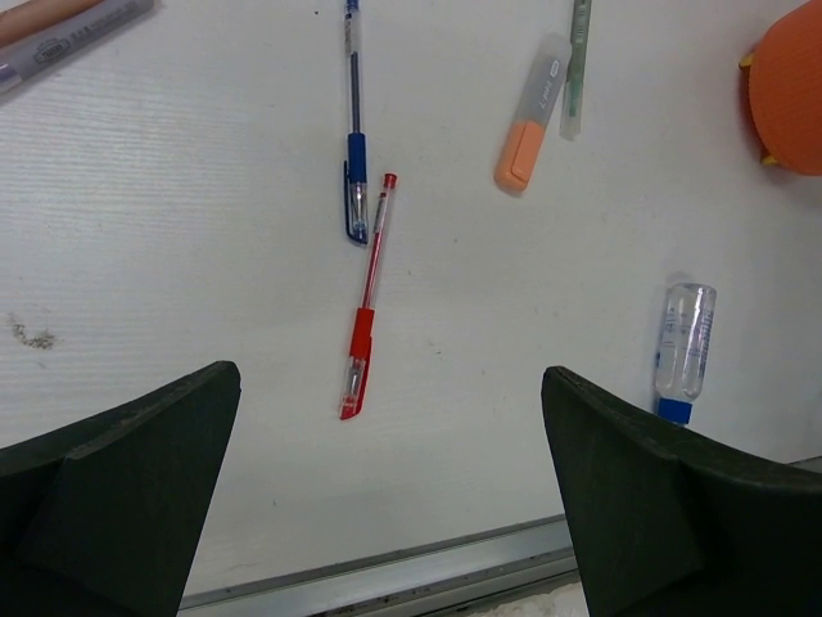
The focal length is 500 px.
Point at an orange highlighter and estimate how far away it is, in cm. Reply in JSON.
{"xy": [546, 77], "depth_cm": 35.0}
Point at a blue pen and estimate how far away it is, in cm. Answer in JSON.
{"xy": [355, 176], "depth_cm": 29.4}
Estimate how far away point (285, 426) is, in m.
0.28
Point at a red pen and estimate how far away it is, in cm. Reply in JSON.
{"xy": [361, 339], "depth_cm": 29.5}
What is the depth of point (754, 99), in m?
0.42
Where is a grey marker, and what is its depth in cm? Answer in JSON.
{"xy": [64, 39], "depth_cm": 23.9}
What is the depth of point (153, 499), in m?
0.10
